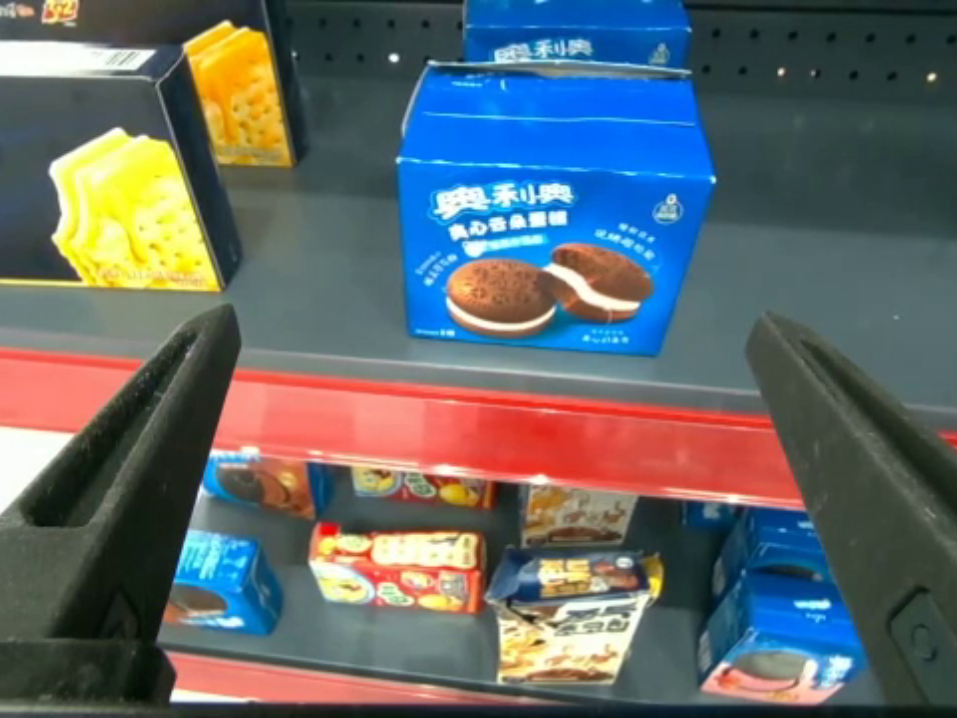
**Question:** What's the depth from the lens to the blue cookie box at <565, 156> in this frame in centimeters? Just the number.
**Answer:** 21

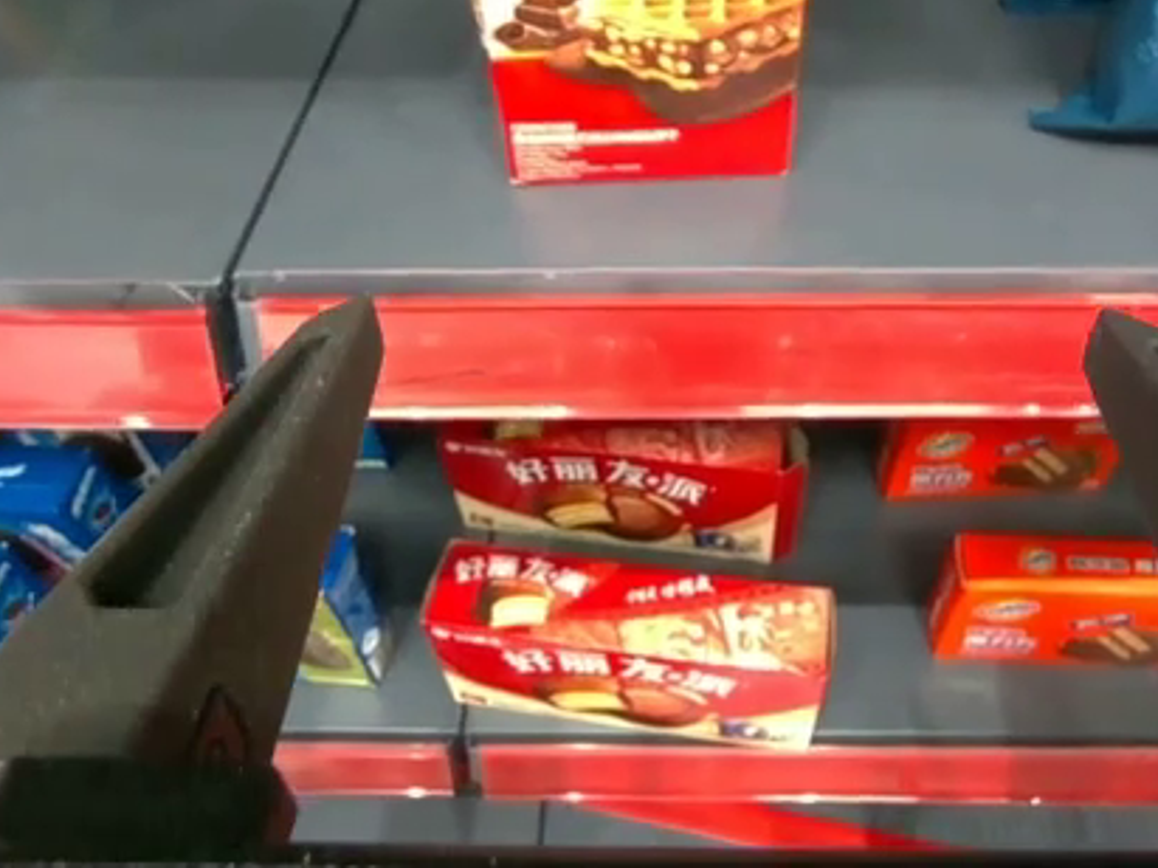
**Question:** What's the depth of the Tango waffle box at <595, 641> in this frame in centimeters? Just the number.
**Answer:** 52

